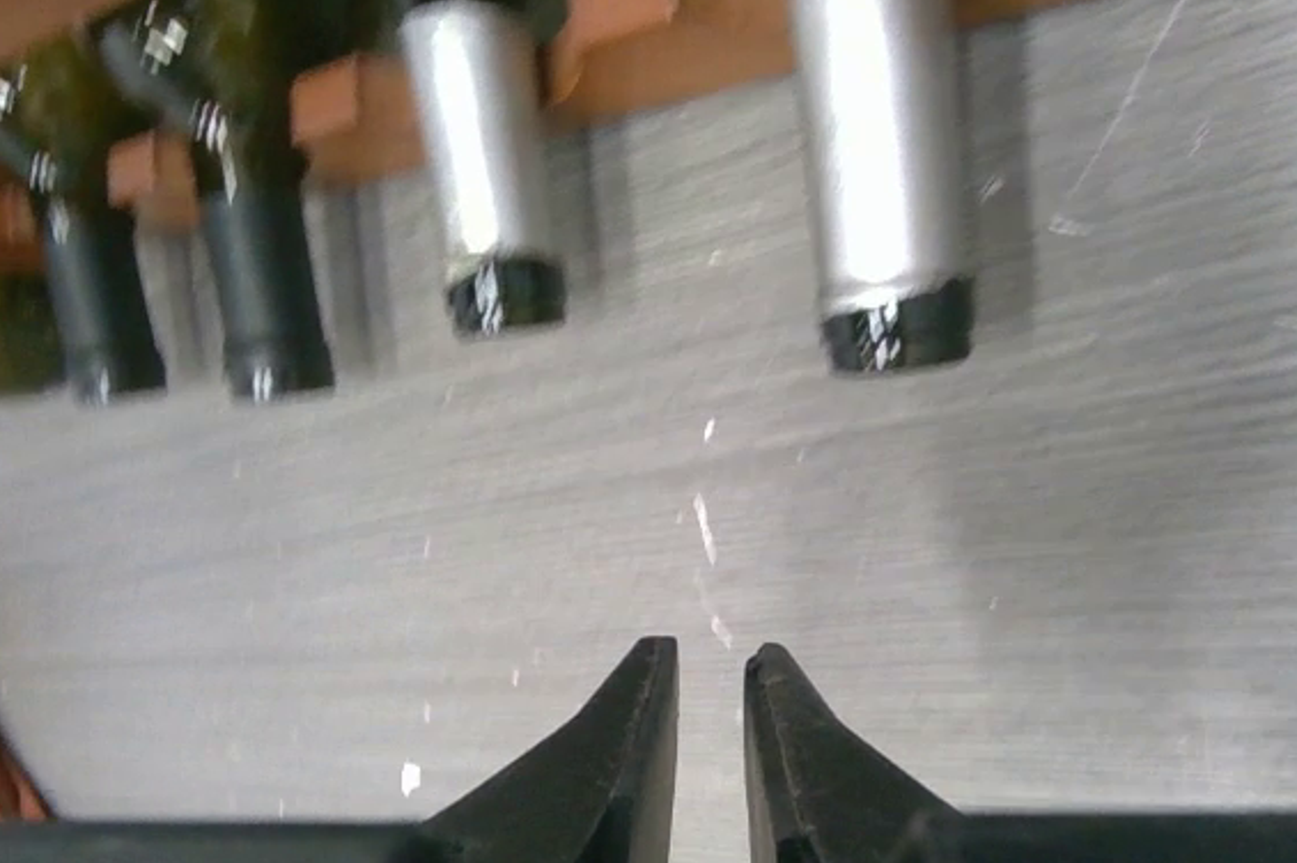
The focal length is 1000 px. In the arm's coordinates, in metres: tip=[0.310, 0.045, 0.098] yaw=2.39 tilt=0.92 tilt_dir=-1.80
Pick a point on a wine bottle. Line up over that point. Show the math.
Wine bottle: pixel (44, 115)
Going straight down, the gripper lands at: (923, 579)
Error right in the image ≈ -0.270 m
Error up in the image ≈ 0.131 m
Image right, in the arm's axes = (cos(yaw), sin(yaw)) = (cos(2.39), sin(2.39)) = (-0.731, 0.683)
Image up, in the arm's axes = (-sin(yaw), cos(yaw)) = (-0.683, -0.731)
Move = error right × image right + error up × image up = -0.270 × (-0.731, 0.683) + 0.131 × (-0.683, -0.731) = (0.108, -0.280) m
Target = tip + move = (0.310, 0.045) + (0.108, -0.280) = (0.418, -0.235) m
Distance to move = √(0.108² + (-0.280)²) = 0.300 m
Lined up before moving (within 0.02 m)? 0.300 ≥ 0.02, so no
